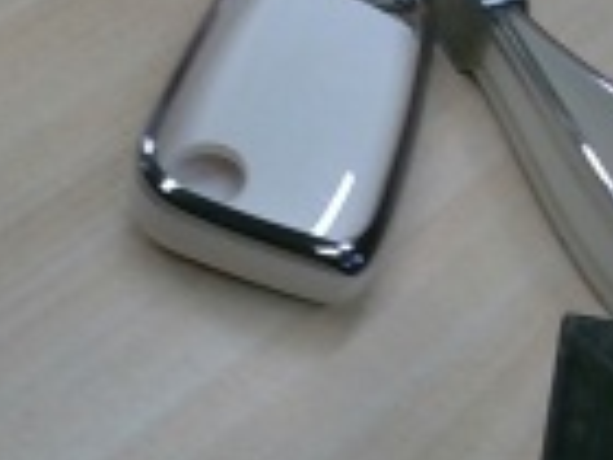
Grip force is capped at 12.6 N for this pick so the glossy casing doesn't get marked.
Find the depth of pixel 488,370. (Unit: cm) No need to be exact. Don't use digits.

fifteen centimetres

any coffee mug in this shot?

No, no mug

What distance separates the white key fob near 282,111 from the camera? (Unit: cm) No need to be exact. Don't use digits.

sixteen centimetres

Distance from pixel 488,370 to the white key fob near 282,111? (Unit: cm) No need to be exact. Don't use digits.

five centimetres

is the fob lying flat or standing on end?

Lying flat

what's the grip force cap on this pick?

The grip force cap is 12.6 N.

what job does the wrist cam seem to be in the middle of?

Possibly picking up keys

